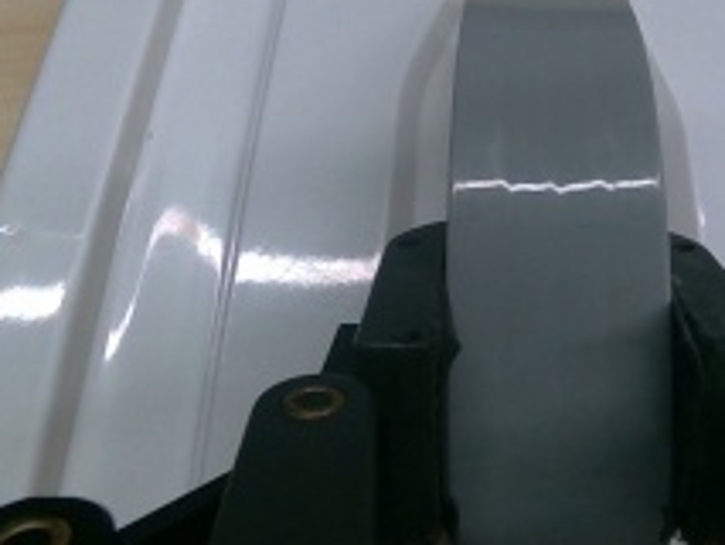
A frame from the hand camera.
Which is closest to the camera between the spot at 45,270 and the spot at 672,301?
Answer:
The spot at 672,301.
Which is closest to the camera between the spot at 25,403 and the spot at 566,332?
Answer:
The spot at 566,332.
Which is closest to the camera between the spot at 713,536 and the spot at 328,270?
Answer:
The spot at 713,536.
Tell me the distance between the spot at 45,270 and the spot at 413,148. (in cm)
Answer:
6.9 cm.
Please estimate how far the spot at 713,536 lies from the spot at 328,270. (in cm)
Answer:
7.5 cm.
What is the distance between the spot at 566,332 and the spot at 25,403, measured point to point, in cm?
Answer:
9.1 cm.
